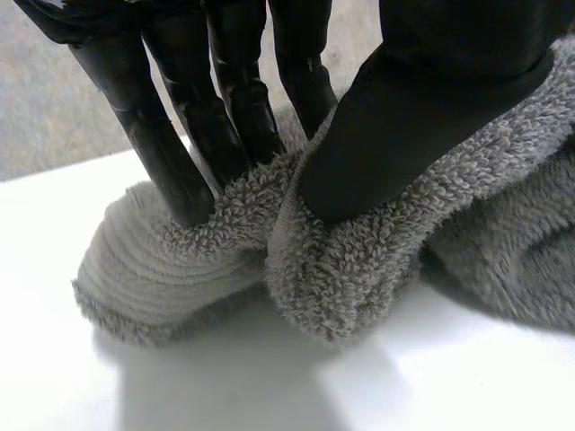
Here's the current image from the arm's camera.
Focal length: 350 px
Q1. Say which is nearer to the lens: the spot at pixel (377,31) or the spot at pixel (85,86).
A1. The spot at pixel (85,86)

Q2. At what distance from the camera does the spot at pixel (86,132) appear?
A2. About 568 mm

Q3. Say the depth of the spot at pixel (3,176).
A3. About 547 mm

Q4. Is the spot at pixel (8,172) in excess of 200 mm from the lens?
A4. Yes

